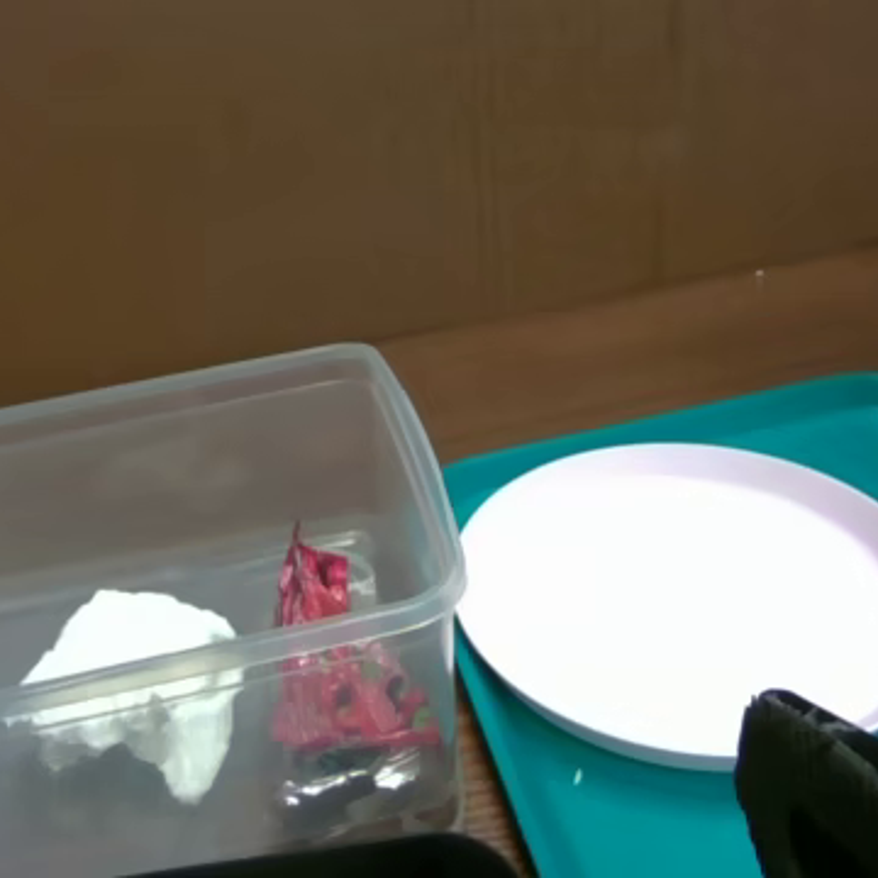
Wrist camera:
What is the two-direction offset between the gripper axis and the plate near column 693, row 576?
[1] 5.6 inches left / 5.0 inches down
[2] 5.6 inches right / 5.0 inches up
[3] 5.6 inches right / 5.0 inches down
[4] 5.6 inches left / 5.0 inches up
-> 3
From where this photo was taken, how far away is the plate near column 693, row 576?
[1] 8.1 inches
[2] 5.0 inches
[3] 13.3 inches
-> 3
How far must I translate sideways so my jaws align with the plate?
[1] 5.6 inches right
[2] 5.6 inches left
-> 1
